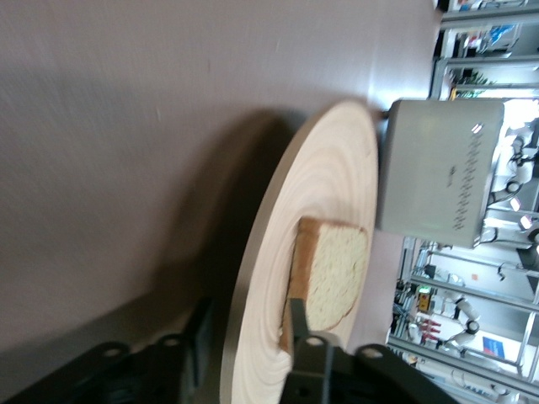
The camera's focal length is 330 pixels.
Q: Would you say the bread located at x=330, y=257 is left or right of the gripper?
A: right
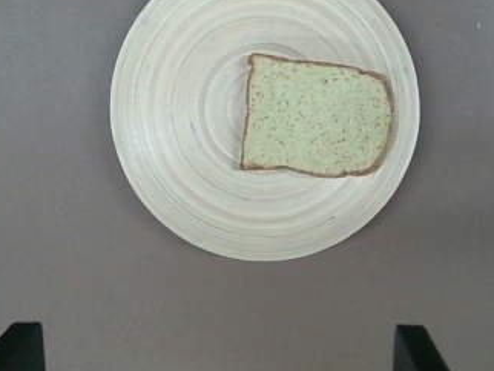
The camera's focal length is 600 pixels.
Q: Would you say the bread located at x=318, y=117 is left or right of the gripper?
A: right
